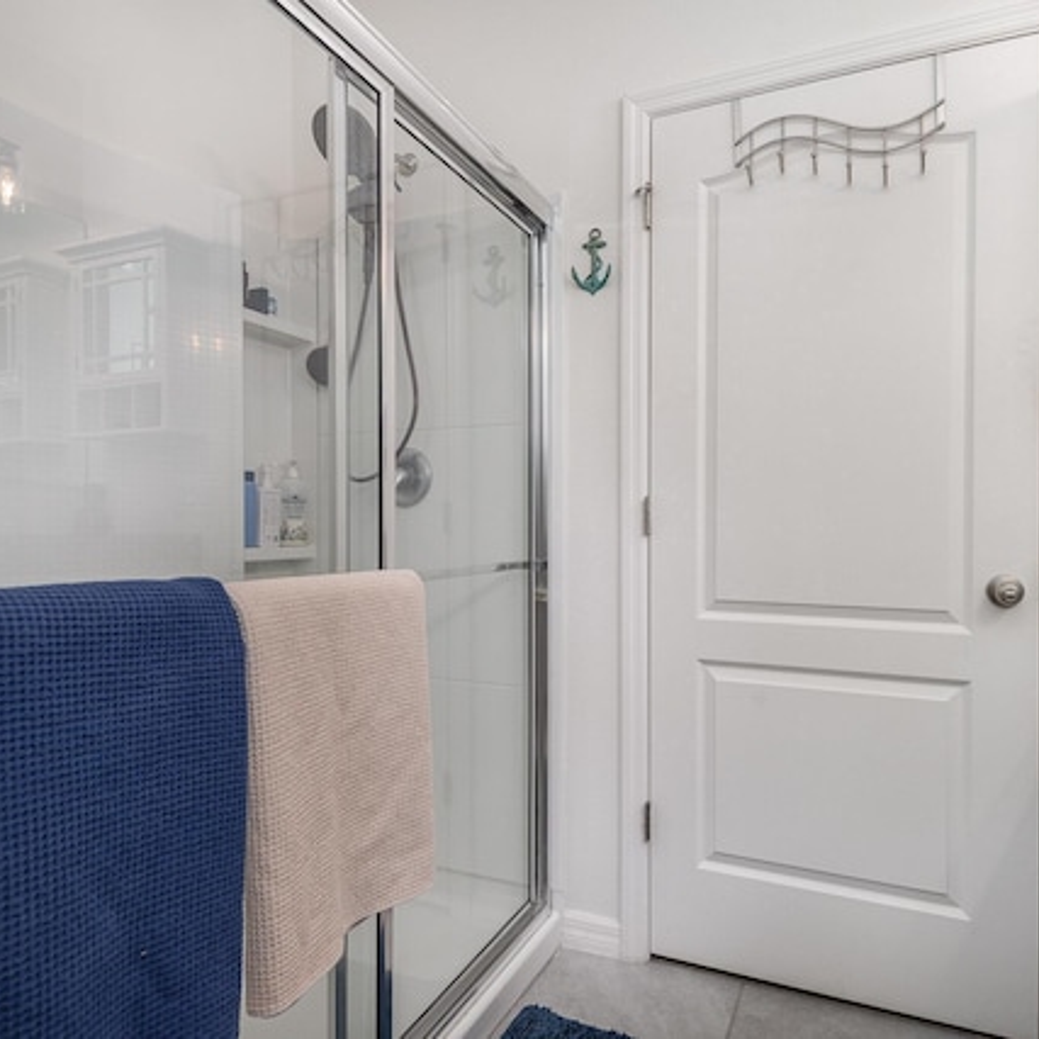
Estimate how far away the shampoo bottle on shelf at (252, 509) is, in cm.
103.3
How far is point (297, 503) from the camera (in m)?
1.087
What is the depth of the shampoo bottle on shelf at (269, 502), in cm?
105.4
